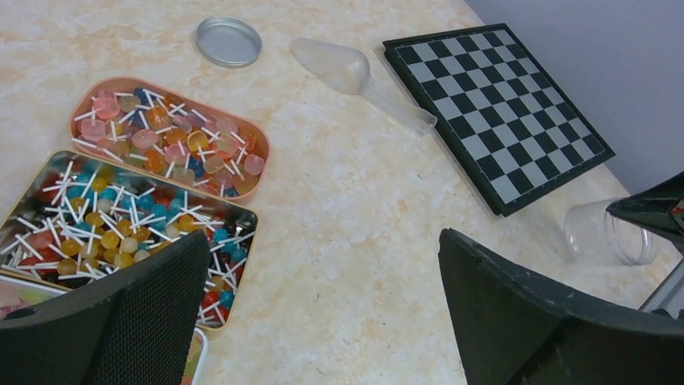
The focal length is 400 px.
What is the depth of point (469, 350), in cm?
11.6
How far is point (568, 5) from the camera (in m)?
0.69
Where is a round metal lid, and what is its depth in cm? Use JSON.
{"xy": [229, 44], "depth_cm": 53.0}
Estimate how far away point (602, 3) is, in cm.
65.0
